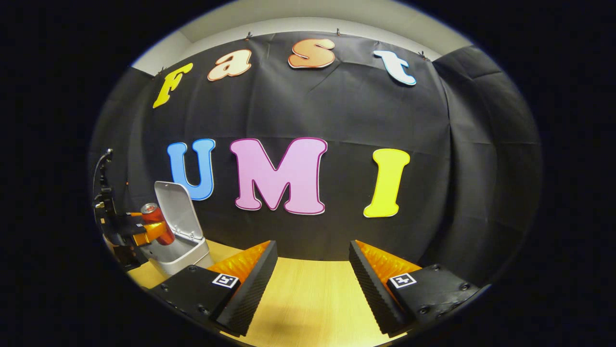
For my depth test, please say which of point 374,91 and point 300,256 is the farther object.
[A] point 374,91
[B] point 300,256
[B] point 300,256
Depth to point 201,154, please.
[A] 273mm
[B] 983mm
[C] 1867mm
[D] 518mm
[D] 518mm
Could you estimate how far point 238,276 is from the camera?
[A] 72mm
[B] 126mm
[A] 72mm
Depth of point 238,127 from the viewer?
[A] 500mm
[B] 923mm
[A] 500mm
From the camera, how far is point 297,120?
[A] 274mm
[B] 153mm
[C] 491mm
[C] 491mm
camera to point 378,207 distance pls
[A] 2269mm
[B] 265mm
[C] 1110mm
[D] 543mm
[D] 543mm
